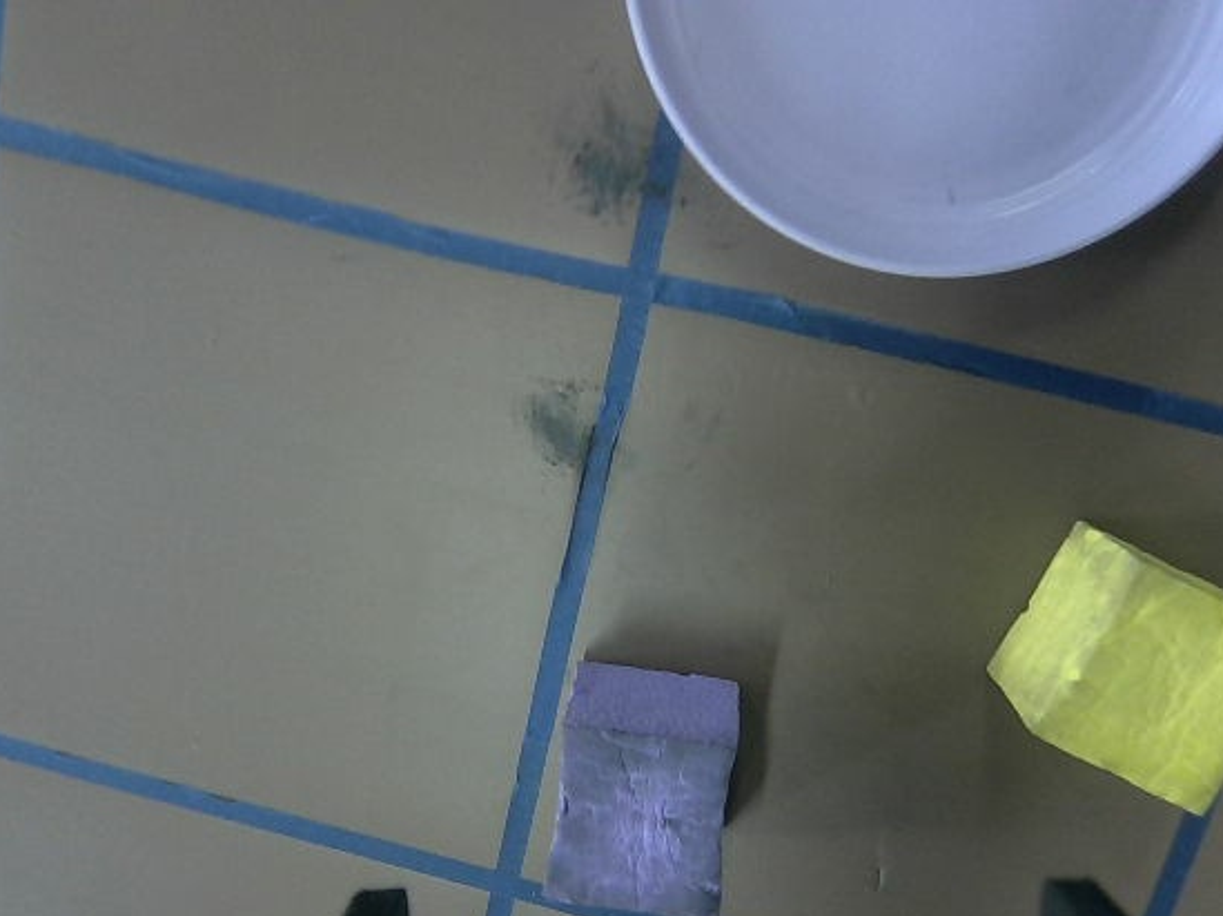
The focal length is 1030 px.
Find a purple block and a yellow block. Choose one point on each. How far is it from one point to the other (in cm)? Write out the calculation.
Purple block: pixel (644, 790), depth ≈ 33.0 cm
Yellow block: pixel (1152, 665), depth ≈ 30.4 cm
Gap across the image ≈ 15.6 cm
Depth gap = 33.0 - 30.4 = 2.6 cm
Straight-line distance = √(gap across the image² + depth gap²) = √(15.6² + 2.6²) = 15.8 cm
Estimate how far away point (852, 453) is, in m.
0.358
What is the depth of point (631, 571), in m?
0.375
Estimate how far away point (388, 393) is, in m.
0.370
